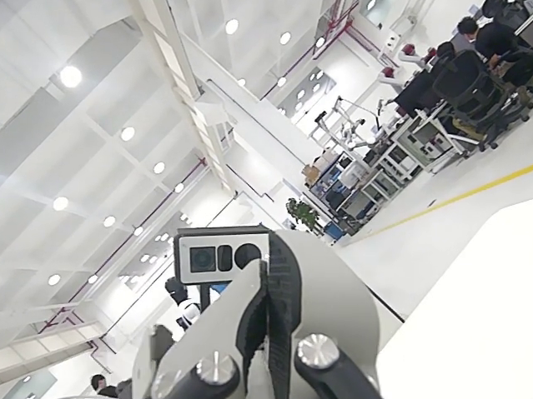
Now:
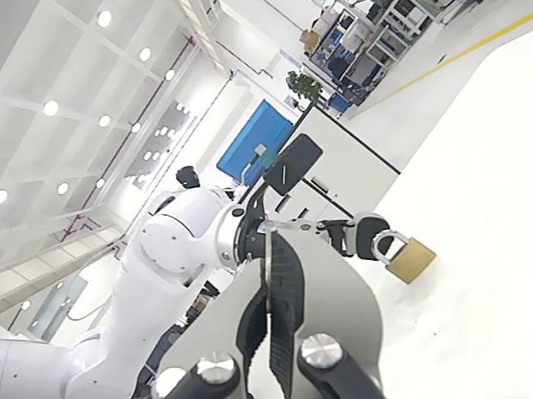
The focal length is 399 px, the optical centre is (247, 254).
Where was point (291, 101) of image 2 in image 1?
[289, 224]
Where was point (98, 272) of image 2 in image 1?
[70, 370]
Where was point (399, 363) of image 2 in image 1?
out of view
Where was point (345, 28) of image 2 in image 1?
[344, 167]
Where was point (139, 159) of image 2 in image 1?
[136, 260]
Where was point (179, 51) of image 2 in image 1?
[191, 169]
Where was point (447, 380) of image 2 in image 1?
out of view
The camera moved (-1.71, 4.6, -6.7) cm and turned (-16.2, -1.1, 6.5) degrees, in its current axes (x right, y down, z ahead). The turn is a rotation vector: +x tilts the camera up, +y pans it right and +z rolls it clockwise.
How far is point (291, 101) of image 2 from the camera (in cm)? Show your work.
Match in image 1: (289, 224)
Lens distortion: small
Corrected for the turn = (289, 224) rotated by (16.2, 1.1, -6.5) degrees = (289, 99)
Disparity in x = 289 - 291 = -2 px, too small to triangulate
Depth ≈ 626.8 cm
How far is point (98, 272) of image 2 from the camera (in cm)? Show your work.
Match in image 1: (70, 370)
Lens distortion: small
Corrected for the turn = (70, 370) rotated by (16.2, 1.1, -6.5) degrees = (94, 271)
Disparity in x = 94 - 98 = -4 px, too small to triangulate
Depth ≈ 645.3 cm
